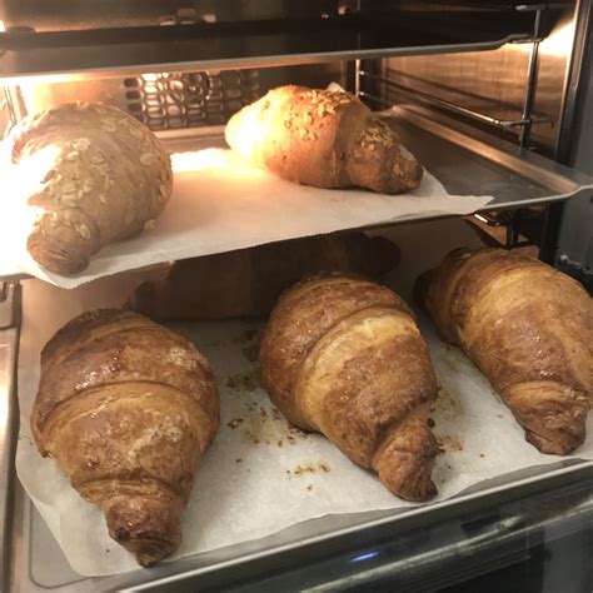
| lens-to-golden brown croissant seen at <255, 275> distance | 56.7 cm |
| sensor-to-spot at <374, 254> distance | 59.0 cm |
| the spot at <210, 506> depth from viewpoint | 45.1 cm |
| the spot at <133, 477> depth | 42.9 cm |
